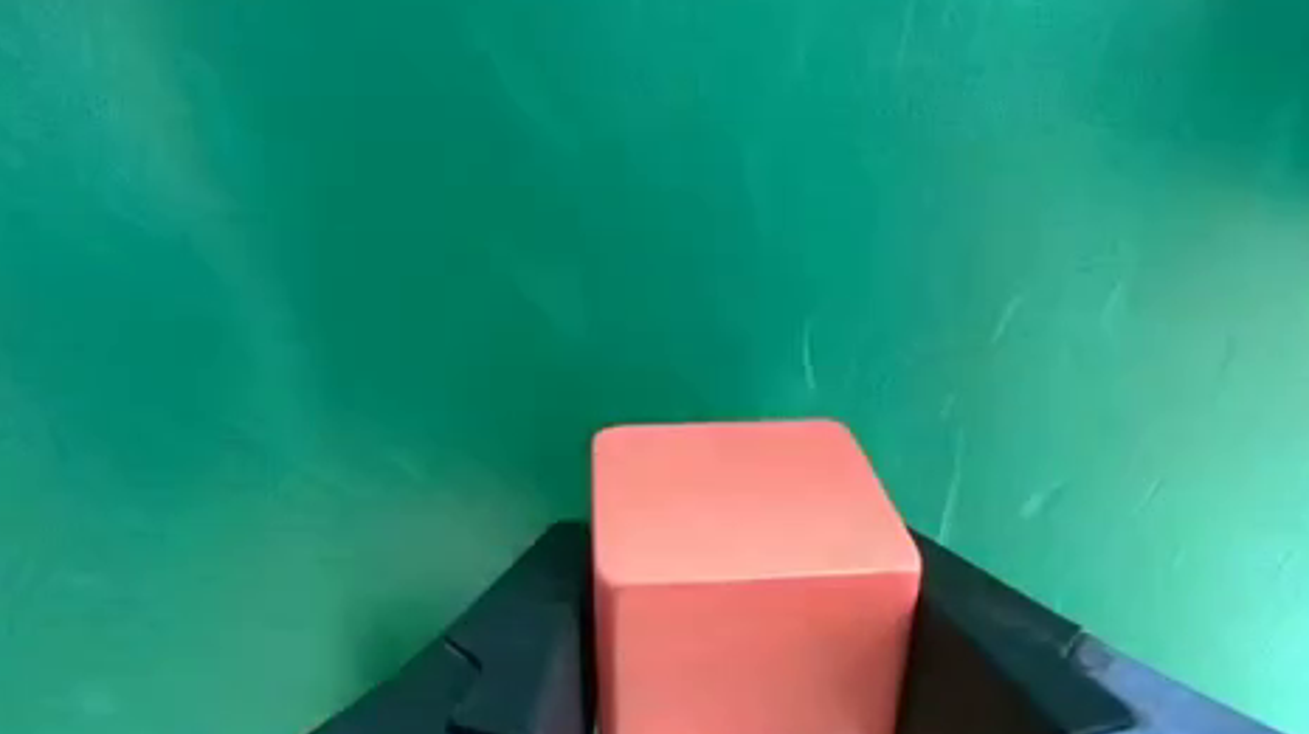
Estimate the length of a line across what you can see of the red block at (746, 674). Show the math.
True size ~ 2.8 cm
Edges: (601, 674), (899, 674)
Apparent size = 899 - 601 = 298 px
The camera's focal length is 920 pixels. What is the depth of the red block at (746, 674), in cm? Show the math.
Distance = focal length * true size / apparent size = 920 * 2.8 / 298 = 8.6 cm
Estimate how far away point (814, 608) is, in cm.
8.1
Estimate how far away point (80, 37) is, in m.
0.10
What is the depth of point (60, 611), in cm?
11.7
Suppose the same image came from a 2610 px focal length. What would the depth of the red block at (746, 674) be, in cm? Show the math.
Distance = focal length * true size / apparent size = 2610 * 2.8 / 298 = 24.5 cm
